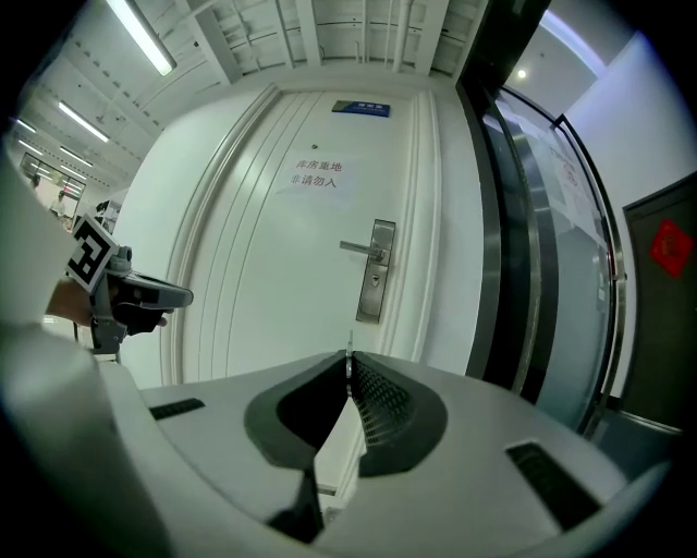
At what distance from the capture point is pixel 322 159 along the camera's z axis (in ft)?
1.961

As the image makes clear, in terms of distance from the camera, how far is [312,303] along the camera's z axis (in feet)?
1.697

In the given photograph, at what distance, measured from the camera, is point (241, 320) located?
0.513 metres

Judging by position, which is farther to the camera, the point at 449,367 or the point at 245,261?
the point at 245,261

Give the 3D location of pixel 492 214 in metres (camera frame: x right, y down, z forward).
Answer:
(0.516, -0.220, 0.465)

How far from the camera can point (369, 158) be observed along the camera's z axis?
59.3 centimetres

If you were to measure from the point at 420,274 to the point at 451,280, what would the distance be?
0.380 feet

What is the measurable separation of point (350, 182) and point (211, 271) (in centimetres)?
64.7

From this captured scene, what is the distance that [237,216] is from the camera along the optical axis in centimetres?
57.4

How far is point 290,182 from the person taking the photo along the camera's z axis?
23.03 inches

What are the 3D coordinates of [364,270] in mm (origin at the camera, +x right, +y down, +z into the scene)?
(46, -14, 529)

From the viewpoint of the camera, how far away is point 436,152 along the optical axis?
533 millimetres

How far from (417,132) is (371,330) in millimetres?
865

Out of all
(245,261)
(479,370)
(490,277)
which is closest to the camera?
(479,370)

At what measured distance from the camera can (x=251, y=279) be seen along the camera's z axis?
533 millimetres

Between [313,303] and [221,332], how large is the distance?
1.260 feet

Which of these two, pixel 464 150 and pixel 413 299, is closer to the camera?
pixel 413 299

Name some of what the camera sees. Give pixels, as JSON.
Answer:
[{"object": "thin metal key", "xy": [349, 349]}]
